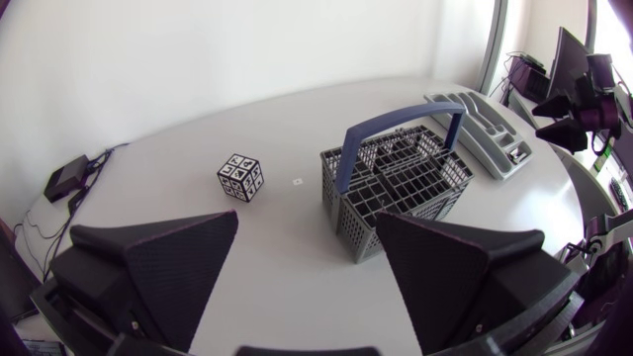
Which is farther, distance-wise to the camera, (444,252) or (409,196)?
(409,196)

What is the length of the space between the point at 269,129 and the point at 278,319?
46.2 cm

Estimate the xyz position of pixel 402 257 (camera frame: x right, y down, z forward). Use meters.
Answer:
(0.038, 0.039, 0.079)

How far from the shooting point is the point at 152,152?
54.7 cm

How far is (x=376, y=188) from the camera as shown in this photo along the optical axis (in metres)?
0.289

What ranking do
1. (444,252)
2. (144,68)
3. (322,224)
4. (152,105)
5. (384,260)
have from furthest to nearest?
(152,105) > (144,68) > (322,224) > (384,260) > (444,252)

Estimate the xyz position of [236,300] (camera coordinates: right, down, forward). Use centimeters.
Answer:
(-10.6, 21.1, 28.1)

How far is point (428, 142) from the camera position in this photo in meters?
0.347

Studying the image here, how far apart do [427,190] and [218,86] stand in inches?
25.04

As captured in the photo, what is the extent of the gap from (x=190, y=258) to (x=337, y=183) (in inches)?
8.69

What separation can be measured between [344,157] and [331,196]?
11.0 cm

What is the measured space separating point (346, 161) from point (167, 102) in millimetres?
626

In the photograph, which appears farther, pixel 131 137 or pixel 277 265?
pixel 131 137

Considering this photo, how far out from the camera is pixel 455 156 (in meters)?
0.307

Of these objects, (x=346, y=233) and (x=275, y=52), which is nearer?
(x=346, y=233)

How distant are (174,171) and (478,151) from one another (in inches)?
30.57

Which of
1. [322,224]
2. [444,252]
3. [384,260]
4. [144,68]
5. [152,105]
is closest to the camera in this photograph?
[444,252]

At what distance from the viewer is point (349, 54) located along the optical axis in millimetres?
733

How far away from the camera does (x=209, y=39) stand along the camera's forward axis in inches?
20.81

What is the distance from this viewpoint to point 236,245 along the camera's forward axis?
1.153ft

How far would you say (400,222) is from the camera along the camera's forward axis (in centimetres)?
8.4

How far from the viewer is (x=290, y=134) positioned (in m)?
0.569

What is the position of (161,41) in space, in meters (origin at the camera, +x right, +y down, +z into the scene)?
(-0.410, -0.339, 0.467)
